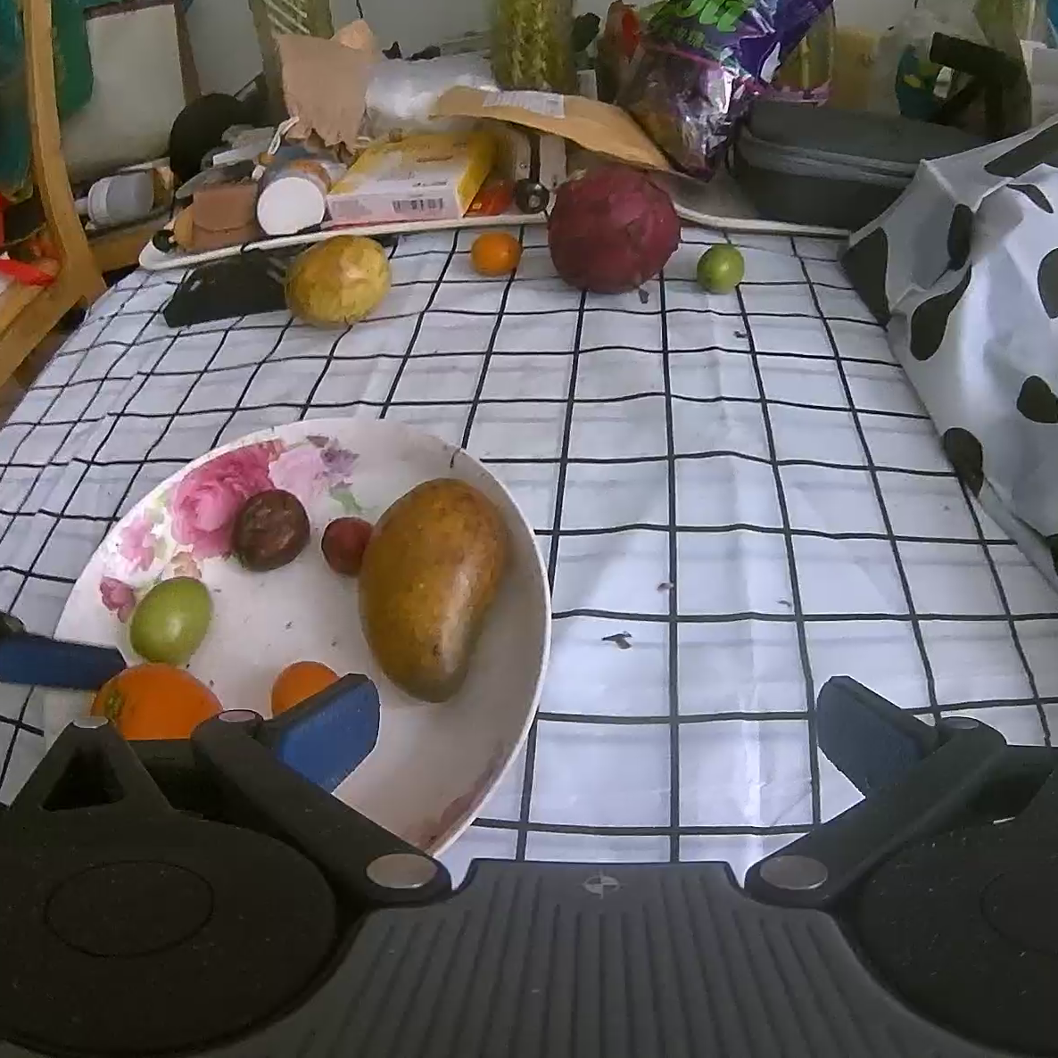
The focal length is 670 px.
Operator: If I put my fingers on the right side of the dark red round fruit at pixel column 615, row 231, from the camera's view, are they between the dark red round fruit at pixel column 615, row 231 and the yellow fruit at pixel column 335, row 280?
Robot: no
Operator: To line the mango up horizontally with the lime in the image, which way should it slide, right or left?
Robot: right
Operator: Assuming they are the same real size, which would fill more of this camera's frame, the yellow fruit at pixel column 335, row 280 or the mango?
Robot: the mango
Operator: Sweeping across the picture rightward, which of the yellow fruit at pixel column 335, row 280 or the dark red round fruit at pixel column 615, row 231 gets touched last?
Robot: the dark red round fruit
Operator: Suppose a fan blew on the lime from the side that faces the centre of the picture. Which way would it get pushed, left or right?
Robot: right
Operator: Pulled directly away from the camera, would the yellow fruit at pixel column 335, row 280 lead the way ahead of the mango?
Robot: yes
